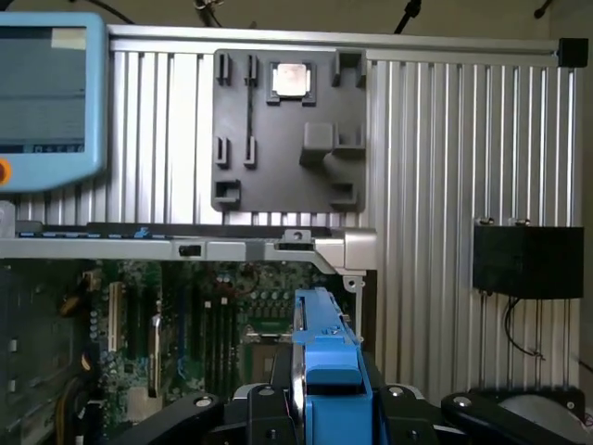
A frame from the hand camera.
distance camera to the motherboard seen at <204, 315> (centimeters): 47.0
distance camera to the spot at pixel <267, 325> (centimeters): 47.6
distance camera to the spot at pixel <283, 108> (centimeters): 49.0
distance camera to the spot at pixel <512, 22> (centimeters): 135.7
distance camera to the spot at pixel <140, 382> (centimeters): 47.2
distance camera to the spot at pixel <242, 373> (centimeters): 47.4
